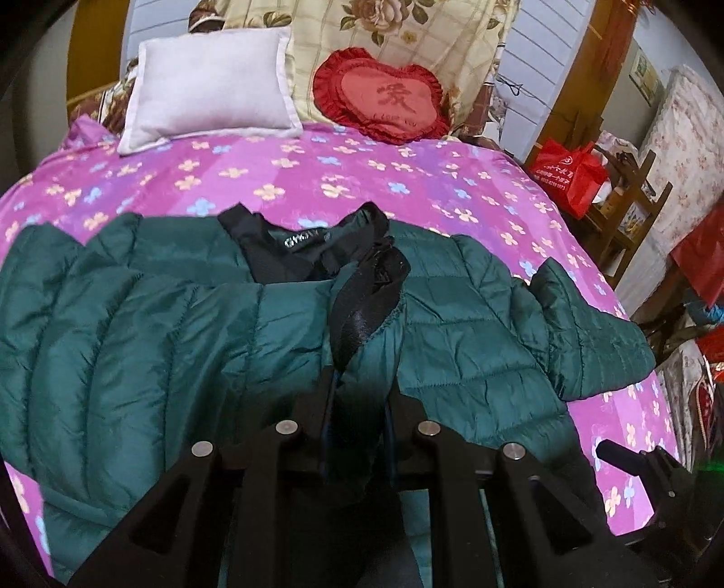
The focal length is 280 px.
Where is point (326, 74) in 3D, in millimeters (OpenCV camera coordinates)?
(-109, -683, 617)

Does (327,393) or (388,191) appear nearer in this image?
(327,393)

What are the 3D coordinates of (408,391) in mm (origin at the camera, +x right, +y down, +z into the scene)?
(32, 60, 182)

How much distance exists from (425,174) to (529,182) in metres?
0.433

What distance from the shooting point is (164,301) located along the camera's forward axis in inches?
5.15

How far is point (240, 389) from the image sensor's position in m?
0.126

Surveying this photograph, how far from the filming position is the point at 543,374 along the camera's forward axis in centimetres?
21.6

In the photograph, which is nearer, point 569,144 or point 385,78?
point 385,78

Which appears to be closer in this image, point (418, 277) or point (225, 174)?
point (418, 277)

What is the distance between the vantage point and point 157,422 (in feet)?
0.326

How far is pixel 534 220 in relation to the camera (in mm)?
537

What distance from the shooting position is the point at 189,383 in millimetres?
116

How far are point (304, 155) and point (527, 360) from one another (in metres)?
0.458

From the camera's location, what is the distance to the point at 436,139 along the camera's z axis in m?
0.757

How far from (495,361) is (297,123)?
633 mm

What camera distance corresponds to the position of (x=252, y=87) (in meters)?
0.441

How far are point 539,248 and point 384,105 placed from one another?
59.2cm

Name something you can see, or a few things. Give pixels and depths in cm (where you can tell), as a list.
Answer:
- pink flowered cover (362, 181): 41.4 cm
- red heart cushion (380, 100): 66.0 cm
- red bag (570, 177): 81.2 cm
- dark green quilted puffer jacket (136, 326): 11.6 cm
- white pillow (208, 86)
